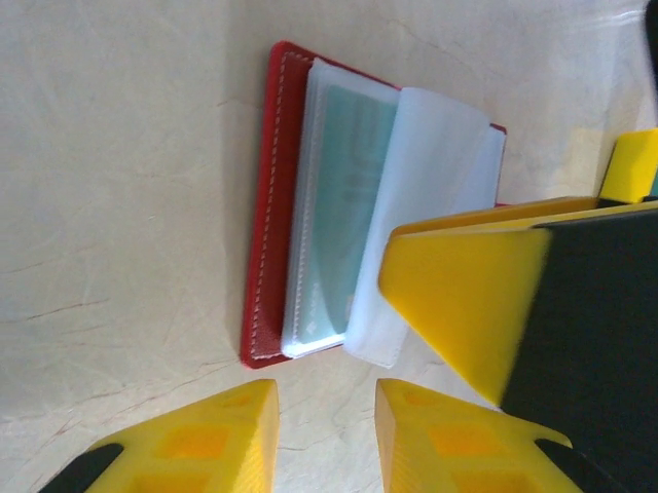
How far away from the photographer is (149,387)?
0.11m

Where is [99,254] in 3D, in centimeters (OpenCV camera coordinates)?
(-5.5, 0.2, 9.8)

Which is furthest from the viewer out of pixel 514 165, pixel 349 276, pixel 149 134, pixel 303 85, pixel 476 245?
pixel 514 165

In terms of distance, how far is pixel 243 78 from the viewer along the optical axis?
0.12 meters

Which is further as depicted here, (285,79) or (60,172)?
(285,79)

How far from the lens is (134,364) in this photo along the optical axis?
10.9cm

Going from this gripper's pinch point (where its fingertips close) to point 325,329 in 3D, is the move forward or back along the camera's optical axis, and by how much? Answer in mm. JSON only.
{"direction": "forward", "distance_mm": 49}

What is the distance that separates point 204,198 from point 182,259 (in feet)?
0.06

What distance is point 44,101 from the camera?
0.280 feet

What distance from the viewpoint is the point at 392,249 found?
9.8 cm

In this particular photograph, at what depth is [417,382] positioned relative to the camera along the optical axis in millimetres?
219

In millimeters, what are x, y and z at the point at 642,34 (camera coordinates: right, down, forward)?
(317, -213, 399)

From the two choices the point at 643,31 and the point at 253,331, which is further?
the point at 643,31

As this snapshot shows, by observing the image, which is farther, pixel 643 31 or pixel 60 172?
pixel 643 31

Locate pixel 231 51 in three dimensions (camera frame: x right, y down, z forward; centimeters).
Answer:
(-2.5, -5.5, 11.2)

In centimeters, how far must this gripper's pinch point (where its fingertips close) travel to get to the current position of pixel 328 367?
7.4

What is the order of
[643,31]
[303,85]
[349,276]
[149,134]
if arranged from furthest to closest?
[643,31]
[349,276]
[303,85]
[149,134]

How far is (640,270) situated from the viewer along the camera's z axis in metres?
0.07

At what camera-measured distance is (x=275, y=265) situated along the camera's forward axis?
0.13 m

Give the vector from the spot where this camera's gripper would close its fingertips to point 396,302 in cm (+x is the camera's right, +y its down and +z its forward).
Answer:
(1.6, -2.2, 0.3)

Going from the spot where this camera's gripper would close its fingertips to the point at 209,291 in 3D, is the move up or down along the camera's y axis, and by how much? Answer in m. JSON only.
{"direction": "up", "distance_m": 0.022}

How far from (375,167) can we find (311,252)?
1.56 inches

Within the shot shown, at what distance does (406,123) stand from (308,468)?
145 millimetres

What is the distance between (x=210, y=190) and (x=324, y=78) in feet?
0.16

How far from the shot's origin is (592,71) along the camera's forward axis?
0.32 meters

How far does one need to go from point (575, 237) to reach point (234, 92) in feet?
0.30
